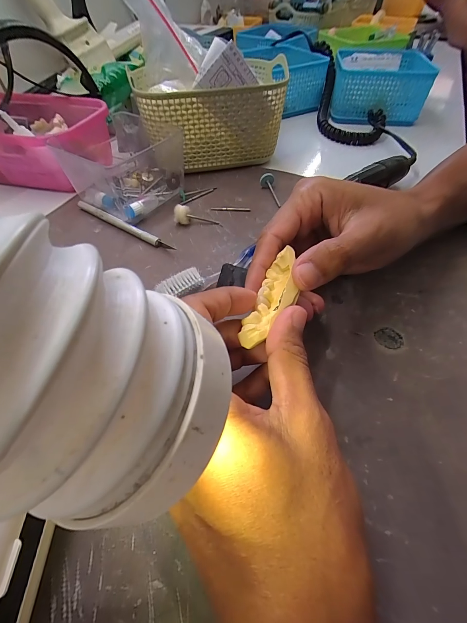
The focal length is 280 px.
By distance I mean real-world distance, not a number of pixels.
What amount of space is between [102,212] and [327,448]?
0.29 metres

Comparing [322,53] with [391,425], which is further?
[322,53]

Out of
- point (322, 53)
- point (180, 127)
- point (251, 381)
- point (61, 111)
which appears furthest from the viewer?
point (322, 53)

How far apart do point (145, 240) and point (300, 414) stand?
0.22 metres

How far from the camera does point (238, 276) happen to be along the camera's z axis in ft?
0.74

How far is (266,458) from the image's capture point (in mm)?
87

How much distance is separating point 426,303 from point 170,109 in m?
0.29

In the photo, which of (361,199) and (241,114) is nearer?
(361,199)

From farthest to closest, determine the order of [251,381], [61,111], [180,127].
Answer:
[61,111] → [180,127] → [251,381]

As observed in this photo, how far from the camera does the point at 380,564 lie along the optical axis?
124mm

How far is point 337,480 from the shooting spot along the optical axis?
9.3 cm

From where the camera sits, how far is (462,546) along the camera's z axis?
0.13m

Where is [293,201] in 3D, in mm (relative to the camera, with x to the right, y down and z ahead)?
(37, -69, 171)

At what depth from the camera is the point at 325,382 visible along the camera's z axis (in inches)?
6.89

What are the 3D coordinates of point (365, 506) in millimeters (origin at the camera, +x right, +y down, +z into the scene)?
(66, 97, 137)

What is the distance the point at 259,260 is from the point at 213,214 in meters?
0.15

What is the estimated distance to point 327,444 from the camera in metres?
0.10

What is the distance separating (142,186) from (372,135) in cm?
31.6

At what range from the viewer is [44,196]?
0.33 metres

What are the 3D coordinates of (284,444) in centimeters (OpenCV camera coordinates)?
(1.8, 4.6, 9.5)

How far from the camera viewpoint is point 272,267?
16.5 cm

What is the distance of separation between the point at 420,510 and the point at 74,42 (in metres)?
0.62

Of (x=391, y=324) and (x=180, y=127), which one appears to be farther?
(x=180, y=127)
